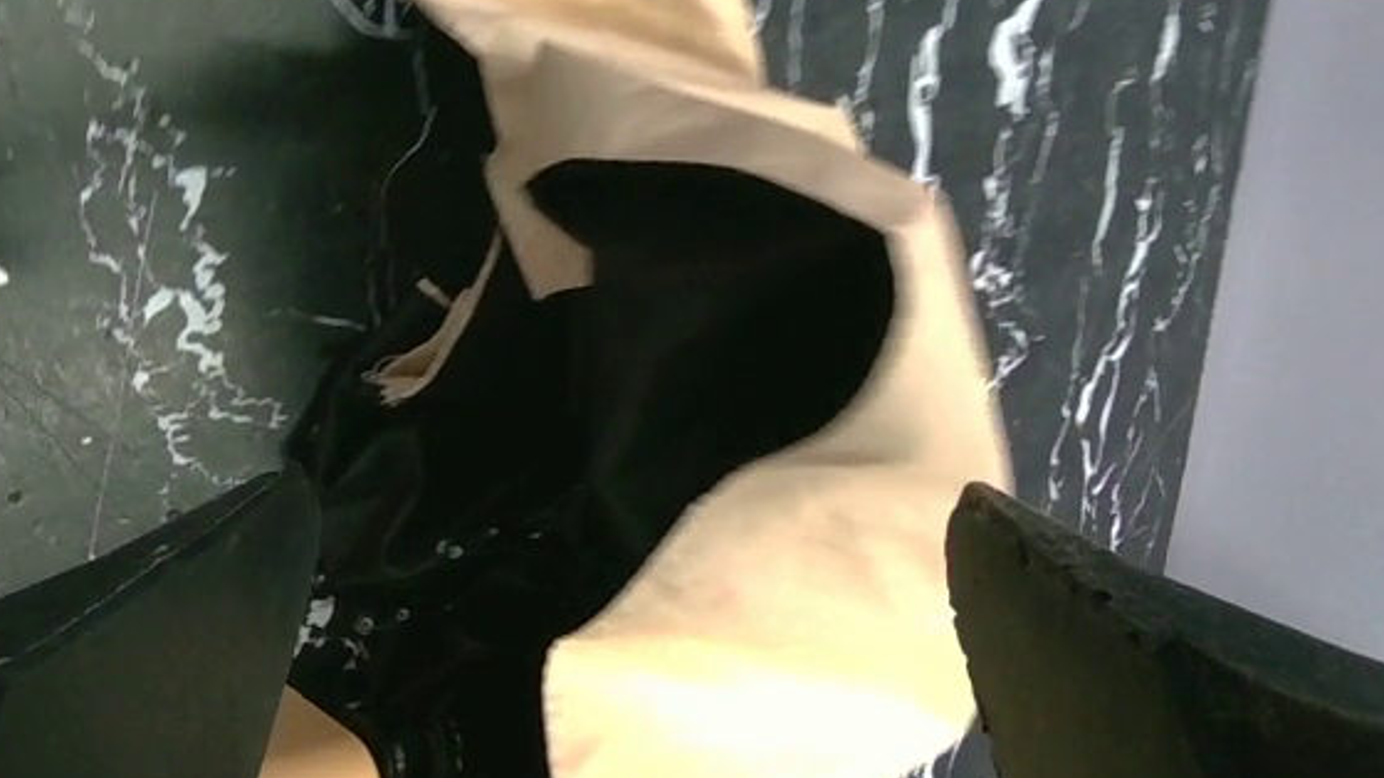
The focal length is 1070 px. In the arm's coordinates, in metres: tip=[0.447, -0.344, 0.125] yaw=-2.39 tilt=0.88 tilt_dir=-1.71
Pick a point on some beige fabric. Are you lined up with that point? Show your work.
Beige fabric: at (755, 690)
Spot straight below the gripper: (286, 304)
Error right in the image ≈ 0.051 m
Error up in the image ≈ -0.074 m
Image right, in the arm's axes = (cos(yaw), sin(yaw)) = (cos(-2.39), sin(-2.39)) = (-0.731, -0.683)
Image up, in the arm's axes = (-sin(yaw), cos(yaw)) = (0.683, -0.731)
Move = error right × image right + error up × image up = 0.051 × (-0.731, -0.683) + (-0.074) × (0.683, -0.731) = (-0.088, 0.019) m
Target = tip + move = (0.447, -0.344) + (-0.088, 0.019) = (0.359, -0.325) m
Distance to move = √((-0.088)² + 0.019²) = 0.090 m
Lined up (within 0.02 m)? 0.090 ≥ 0.02, so no
